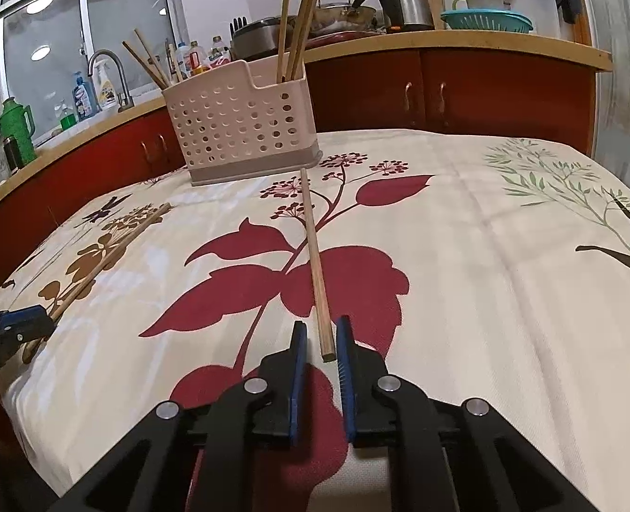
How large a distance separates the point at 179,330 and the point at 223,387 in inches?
2.11

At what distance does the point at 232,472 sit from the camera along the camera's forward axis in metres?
0.046

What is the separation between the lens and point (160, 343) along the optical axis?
14.4cm

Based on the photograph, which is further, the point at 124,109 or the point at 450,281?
the point at 124,109

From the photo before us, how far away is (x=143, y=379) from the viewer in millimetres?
124

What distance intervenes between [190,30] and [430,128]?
4.765 feet

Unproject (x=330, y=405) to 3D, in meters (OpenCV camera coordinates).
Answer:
(0.006, 0.058, 0.102)

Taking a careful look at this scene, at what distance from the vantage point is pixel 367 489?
0.234ft

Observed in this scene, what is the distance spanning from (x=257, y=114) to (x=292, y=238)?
182 millimetres

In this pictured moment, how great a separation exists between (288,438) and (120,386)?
117mm

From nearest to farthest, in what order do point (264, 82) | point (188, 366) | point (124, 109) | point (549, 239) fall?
1. point (188, 366)
2. point (549, 239)
3. point (264, 82)
4. point (124, 109)

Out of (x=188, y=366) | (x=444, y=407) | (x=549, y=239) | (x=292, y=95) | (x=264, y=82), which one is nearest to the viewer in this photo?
(x=444, y=407)

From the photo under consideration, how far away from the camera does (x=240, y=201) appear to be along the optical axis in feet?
0.940

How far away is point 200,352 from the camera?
0.135m

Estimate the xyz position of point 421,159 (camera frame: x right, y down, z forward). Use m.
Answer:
(0.119, -0.108, 0.295)

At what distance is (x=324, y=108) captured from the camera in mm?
743

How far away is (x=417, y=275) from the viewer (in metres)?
0.151

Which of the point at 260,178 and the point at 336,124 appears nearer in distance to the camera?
the point at 260,178

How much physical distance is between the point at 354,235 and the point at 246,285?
0.079 m

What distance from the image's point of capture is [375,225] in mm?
201

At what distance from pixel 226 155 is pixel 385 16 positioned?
2.257 feet

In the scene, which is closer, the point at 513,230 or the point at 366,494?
the point at 366,494

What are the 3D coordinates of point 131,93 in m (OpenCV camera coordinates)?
(-0.985, -0.866, 1.130)
